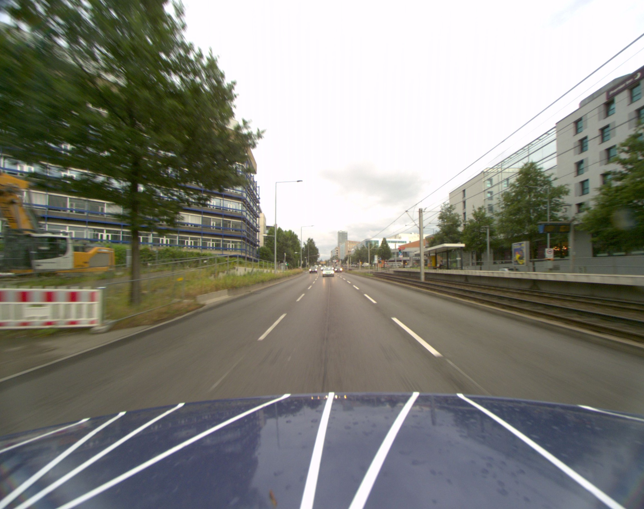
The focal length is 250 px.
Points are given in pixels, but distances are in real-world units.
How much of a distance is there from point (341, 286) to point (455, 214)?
45662 millimetres

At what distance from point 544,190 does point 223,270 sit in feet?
132

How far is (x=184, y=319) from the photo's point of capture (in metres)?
8.35

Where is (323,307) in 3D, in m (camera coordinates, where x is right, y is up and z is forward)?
(0.08, -2.14, 9.92)

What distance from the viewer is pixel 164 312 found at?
27.4ft

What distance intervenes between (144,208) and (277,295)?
8.64 m

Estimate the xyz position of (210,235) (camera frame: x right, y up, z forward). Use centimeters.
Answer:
(-2011, 323, 4646)

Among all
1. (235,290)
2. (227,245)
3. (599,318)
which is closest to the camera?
(599,318)

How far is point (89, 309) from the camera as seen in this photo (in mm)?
6125

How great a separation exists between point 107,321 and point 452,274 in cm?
2680

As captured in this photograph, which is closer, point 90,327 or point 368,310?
point 90,327

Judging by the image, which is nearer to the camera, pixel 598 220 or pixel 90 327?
pixel 90 327

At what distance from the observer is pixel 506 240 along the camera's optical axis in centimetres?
4092

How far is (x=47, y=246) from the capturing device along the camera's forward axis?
37.3 ft

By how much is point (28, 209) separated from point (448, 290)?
77.3 ft

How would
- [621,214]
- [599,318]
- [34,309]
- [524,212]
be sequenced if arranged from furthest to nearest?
1. [524,212]
2. [621,214]
3. [599,318]
4. [34,309]

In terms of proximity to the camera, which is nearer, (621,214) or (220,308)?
(220,308)

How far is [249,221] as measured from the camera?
5484 centimetres

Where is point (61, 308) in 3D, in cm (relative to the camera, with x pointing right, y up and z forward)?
(-596, -125, 594)

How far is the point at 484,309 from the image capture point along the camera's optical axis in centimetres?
960

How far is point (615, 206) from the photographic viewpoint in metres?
19.8

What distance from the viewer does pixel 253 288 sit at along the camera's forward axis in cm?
1708

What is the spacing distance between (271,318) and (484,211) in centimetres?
4951
